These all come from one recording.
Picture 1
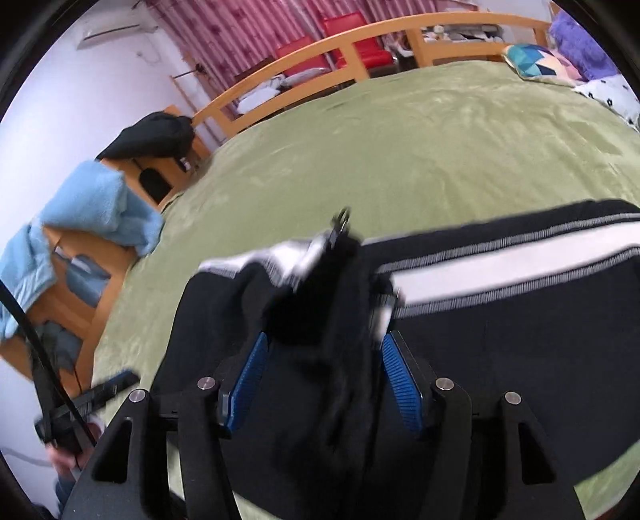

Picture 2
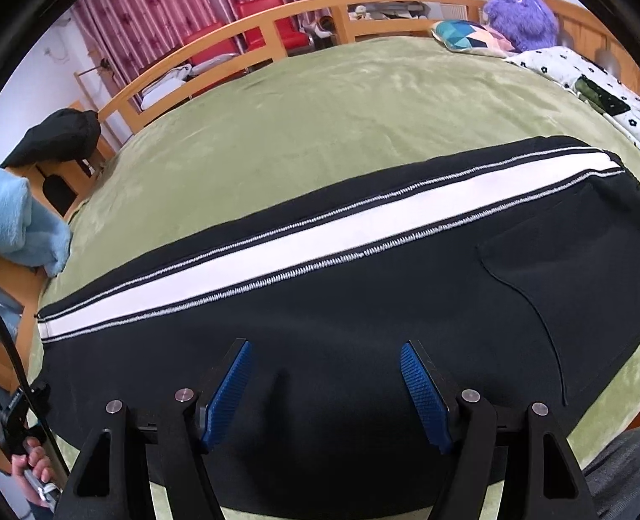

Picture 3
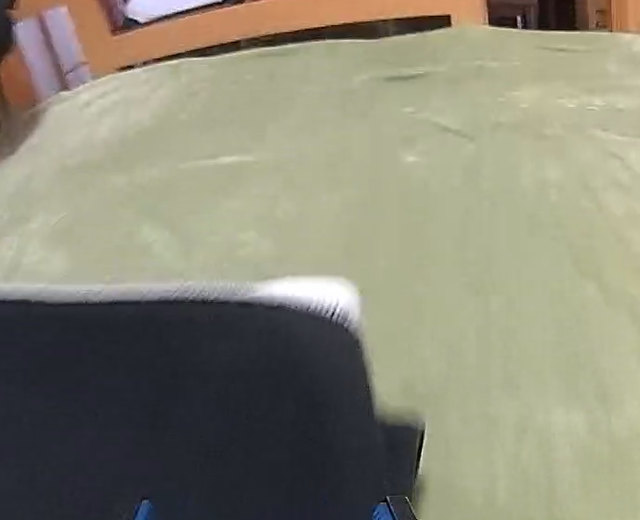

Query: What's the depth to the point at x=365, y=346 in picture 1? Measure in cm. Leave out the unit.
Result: 17.1
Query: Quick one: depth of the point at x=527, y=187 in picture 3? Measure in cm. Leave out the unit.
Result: 45.8
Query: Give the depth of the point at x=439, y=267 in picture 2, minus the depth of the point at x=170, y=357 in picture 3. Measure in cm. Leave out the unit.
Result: -4.6
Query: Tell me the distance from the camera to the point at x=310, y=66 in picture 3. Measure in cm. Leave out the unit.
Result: 81.0
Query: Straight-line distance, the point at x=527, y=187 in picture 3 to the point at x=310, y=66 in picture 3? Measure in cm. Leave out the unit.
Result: 45.4
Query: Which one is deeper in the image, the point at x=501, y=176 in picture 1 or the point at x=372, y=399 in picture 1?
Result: point at x=501, y=176 in picture 1
